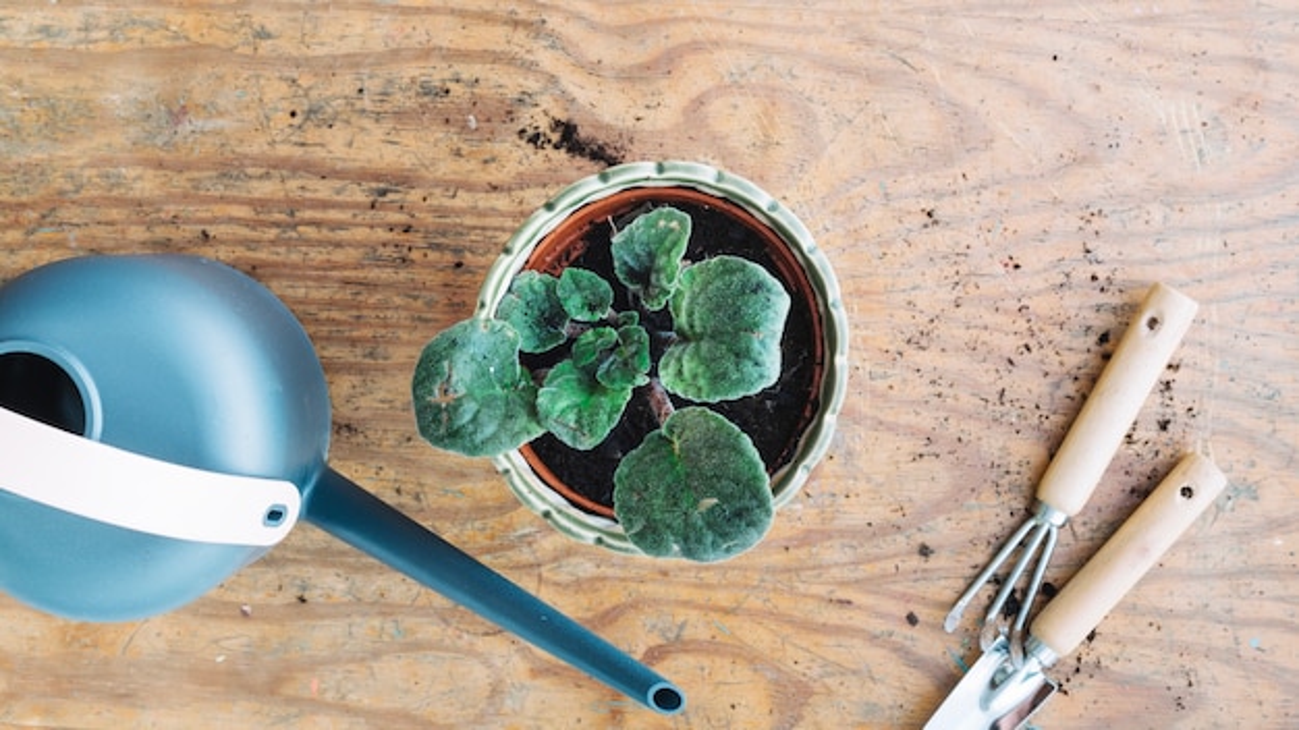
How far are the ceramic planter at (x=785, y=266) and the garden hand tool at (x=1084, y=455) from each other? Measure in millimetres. 204 mm
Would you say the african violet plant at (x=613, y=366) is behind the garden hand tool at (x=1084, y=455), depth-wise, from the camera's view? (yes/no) No
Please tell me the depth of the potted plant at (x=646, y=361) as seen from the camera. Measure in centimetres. 62.8 cm
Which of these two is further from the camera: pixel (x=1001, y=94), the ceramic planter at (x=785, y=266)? Pixel (x=1001, y=94)
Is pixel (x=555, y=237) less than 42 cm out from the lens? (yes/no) No
